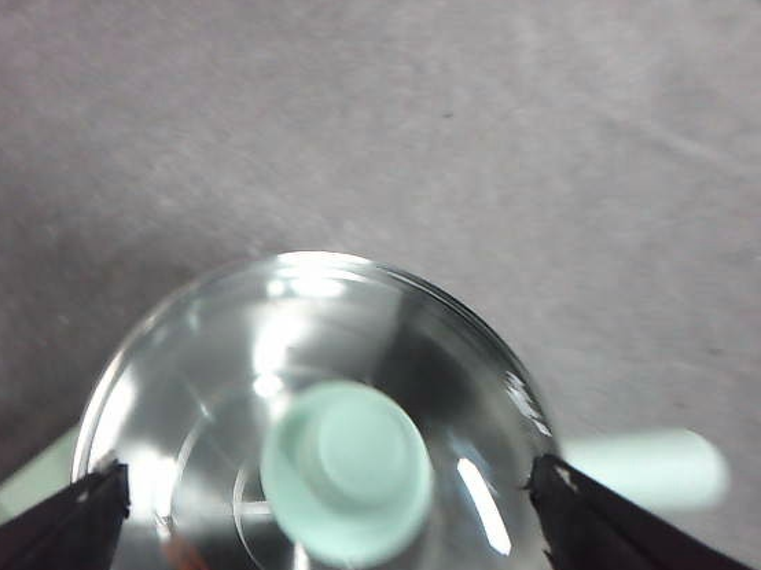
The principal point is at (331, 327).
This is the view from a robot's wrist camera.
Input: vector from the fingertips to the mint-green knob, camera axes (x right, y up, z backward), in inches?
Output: [0.1, -0.2, -1.5]
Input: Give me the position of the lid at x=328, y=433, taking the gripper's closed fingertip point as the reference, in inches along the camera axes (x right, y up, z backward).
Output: [-0.1, 0.1, -1.5]
